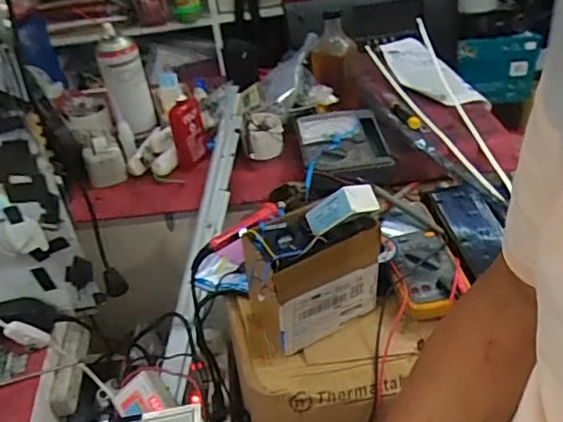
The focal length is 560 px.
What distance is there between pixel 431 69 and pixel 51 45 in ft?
4.25

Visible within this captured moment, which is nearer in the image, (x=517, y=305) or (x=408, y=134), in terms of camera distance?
(x=517, y=305)

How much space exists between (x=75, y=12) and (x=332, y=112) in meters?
1.16

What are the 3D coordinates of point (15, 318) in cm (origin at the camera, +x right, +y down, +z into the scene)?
(-33.5, 13.6, 70.6)

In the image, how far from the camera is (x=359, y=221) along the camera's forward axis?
59.9cm

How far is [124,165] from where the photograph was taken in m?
0.85

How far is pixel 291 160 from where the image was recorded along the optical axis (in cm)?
85.8

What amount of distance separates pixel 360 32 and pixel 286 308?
121.7 cm

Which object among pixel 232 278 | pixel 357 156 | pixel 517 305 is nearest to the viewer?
pixel 517 305

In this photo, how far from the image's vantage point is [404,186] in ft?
2.72

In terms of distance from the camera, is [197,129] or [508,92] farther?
[508,92]

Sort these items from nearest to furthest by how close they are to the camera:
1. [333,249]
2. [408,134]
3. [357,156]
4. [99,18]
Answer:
[333,249], [357,156], [408,134], [99,18]

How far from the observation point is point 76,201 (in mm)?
788

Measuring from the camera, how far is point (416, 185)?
2.649 feet

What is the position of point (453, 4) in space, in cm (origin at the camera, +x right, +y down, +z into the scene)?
(53.3, -63.8, 173.5)

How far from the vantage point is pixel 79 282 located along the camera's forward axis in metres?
0.73

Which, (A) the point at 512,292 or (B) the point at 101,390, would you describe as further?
(B) the point at 101,390

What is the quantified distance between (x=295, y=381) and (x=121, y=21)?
162.9cm

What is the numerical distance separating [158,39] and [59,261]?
1.39 m

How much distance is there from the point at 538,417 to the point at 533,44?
182.8 centimetres

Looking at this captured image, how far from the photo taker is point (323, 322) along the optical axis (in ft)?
2.07

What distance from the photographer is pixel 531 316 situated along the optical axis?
0.40 metres

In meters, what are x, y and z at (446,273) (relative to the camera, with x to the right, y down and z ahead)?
(0.196, 0.074, 0.666)
